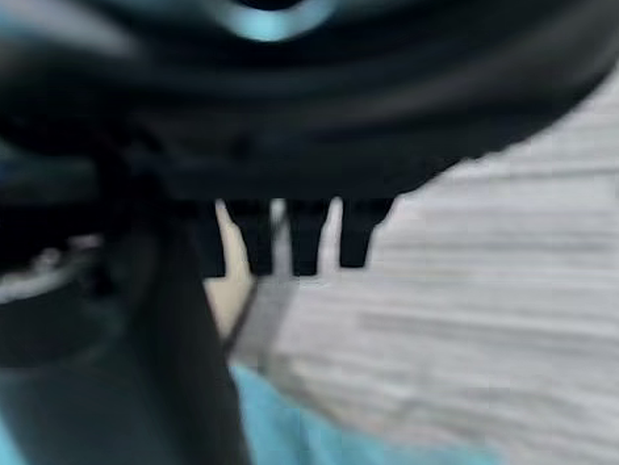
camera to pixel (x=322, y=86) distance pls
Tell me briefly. The depth of pixel (x=322, y=86) is 2.1 inches.
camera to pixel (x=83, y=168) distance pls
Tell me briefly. The depth of pixel (x=83, y=168) is 2.4 inches.
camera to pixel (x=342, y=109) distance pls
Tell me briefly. The depth of pixel (x=342, y=109) is 2.2 inches.
